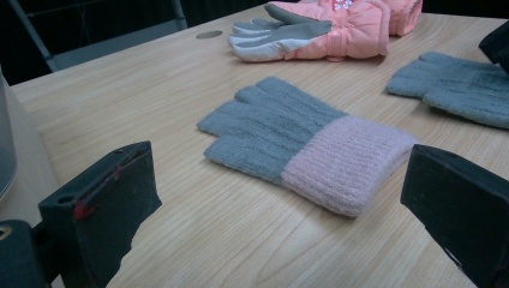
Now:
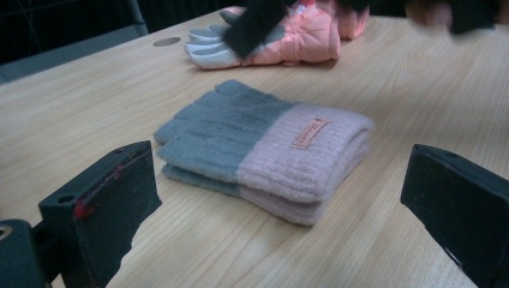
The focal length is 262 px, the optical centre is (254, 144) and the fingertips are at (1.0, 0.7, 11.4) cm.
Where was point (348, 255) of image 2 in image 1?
[398, 255]
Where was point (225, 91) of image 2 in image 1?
[266, 88]
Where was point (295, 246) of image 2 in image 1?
[341, 241]
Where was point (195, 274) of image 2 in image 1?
[239, 257]
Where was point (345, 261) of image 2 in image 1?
[394, 261]
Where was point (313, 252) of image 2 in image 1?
[360, 249]
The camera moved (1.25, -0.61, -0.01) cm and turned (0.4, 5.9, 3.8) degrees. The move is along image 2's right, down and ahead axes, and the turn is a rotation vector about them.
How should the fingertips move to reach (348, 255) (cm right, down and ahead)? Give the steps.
In image 1: (398, 255)
Lens distortion: small
Without the rotation = (398, 255) rotated by (-0.4, -5.9, -3.8) degrees = (372, 243)
Disparity in x = 372 - 348 = 24 px
Pixels from centre = 372 - 254 = 118 px
Depth = (focal length × move right - pixels from centre × move ahead) / disparity = (262 × 1.25 - 118 × (-0.01)) / 24 = (327.5 - (-1.18)) / 24 = 328.68 / 24 = 13.7 cm
Right of the camera = (x - centre x) × depth / focal length = (348 - 254) × 13.7 / 262 = 4.9 cm
Down from the camera = (y - centre y) × depth / focal length = (255 - 144) × 13.7 / 262 = 5.8 cm
Offset = (right, down, depth) - fingertips = (4.9, 5.8, 13.7) - (1.0, 0.7, 11.4) = (3.9, 5.1, 2.3) cm
Between the fingers? no
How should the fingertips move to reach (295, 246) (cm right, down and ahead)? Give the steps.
In image 1: (341, 241)
Lens distortion: small
Without the rotation = (341, 241) rotated by (-0.4, -5.9, -3.8) degrees = (318, 235)
Disparity in x = 318 - 295 = 23 px
Pixels from centre = 318 - 254 = 64 px
Depth = (focal length × move right - pixels from centre × move ahead) / disparity = (262 × 1.25 - 64 × (-0.01)) / 23 = (327.5 - (-0.64)) / 23 = 328.14 / 23 = 14.3 cm
Right of the camera = (x - centre x) × depth / focal length = (295 - 254) × 14.3 / 262 = 2.2 cm
Down from the camera = (y - centre y) × depth / focal length = (246 - 144) × 14.3 / 262 = 5.6 cm
Offset = (right, down, depth) - fingertips = (2.2, 5.6, 14.3) - (1.0, 0.7, 11.4) = (1.2, 4.9, 2.9) cm
Between the fingers? no
